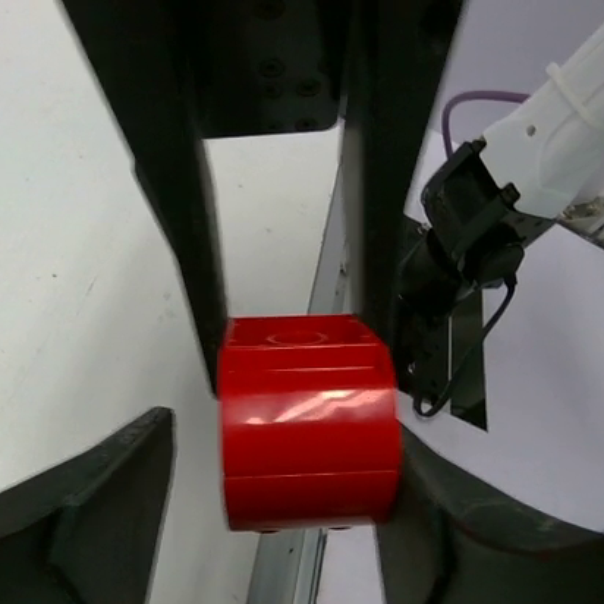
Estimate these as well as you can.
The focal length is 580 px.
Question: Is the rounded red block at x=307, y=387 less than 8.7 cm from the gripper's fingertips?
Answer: yes

